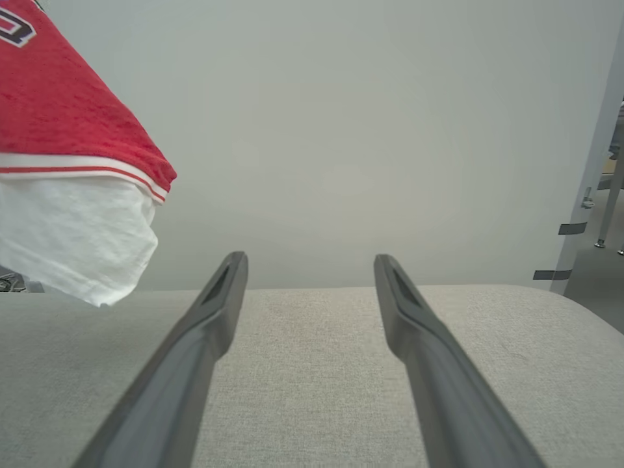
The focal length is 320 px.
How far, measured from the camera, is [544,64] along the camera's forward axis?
1.571 ft

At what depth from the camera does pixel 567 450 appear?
23.0 centimetres

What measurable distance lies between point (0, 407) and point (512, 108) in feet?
2.42

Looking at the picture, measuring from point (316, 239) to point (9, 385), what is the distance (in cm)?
47.6

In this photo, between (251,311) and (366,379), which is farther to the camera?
(251,311)

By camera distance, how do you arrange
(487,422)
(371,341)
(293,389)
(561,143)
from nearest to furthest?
(487,422) < (293,389) < (371,341) < (561,143)

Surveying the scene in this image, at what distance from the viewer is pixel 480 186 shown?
560 mm

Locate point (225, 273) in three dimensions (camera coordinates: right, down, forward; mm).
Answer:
(-27, 12, 98)

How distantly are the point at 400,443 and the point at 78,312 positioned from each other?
0.41m

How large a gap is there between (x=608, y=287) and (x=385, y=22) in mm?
1428

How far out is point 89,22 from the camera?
19.81 inches

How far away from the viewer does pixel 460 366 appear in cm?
6.7

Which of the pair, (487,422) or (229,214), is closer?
(487,422)

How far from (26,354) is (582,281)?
5.658 feet

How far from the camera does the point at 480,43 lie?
0.48m

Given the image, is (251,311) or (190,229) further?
(190,229)

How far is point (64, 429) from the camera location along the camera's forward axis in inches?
9.61

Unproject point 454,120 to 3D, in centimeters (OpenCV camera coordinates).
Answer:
(23.1, -18.4, 52.2)

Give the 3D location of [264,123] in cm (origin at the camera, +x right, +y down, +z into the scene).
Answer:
(-8.2, -19.3, 54.8)

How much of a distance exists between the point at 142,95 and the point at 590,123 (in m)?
0.75

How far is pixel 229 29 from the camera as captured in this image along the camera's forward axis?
1.622 ft

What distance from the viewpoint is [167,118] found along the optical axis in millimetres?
558

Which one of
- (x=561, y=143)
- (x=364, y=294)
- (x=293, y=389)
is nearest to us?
(x=293, y=389)
